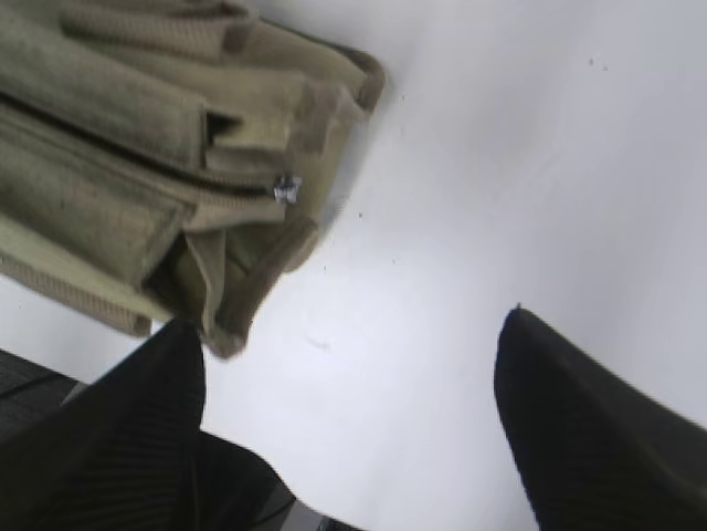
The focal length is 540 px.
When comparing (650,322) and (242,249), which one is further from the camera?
(650,322)

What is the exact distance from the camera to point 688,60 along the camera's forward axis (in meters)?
0.308

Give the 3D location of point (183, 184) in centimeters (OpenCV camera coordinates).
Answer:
(-5.6, -2.0, 17.6)

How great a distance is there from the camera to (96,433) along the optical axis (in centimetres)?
7.7

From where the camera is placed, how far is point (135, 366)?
9.6 cm

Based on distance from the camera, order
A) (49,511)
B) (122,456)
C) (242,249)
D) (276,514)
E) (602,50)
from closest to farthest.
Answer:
1. (49,511)
2. (122,456)
3. (242,249)
4. (602,50)
5. (276,514)

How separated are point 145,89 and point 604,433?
15.5cm

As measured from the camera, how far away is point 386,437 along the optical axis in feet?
1.199

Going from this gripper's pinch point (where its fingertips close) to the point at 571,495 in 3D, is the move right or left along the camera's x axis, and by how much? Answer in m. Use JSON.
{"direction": "right", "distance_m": 0.035}

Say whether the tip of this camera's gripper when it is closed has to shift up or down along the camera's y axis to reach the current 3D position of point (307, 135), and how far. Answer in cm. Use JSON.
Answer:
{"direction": "up", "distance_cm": 6.2}

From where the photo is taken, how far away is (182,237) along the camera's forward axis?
18.0cm

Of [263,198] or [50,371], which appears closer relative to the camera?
[263,198]

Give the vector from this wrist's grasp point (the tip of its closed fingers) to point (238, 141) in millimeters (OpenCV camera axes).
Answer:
(-36, -58, 49)

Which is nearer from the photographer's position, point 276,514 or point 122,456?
point 122,456

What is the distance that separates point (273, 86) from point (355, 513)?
1.023 feet

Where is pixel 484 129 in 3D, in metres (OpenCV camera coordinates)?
(0.077, -0.070, 0.328)

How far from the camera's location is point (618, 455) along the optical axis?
2.81 inches

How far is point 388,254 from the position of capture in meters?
0.347

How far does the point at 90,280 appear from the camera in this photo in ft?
0.579

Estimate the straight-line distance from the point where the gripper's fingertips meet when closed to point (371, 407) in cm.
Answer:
25.7

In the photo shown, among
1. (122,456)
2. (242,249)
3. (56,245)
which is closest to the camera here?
(122,456)

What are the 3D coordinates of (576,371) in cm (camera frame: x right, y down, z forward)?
(3.7, 2.1, 9.1)

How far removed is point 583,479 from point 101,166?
161mm

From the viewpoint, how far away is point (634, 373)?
339mm

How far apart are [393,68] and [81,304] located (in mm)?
222

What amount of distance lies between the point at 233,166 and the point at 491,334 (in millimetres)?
225

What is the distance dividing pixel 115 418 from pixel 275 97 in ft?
0.379
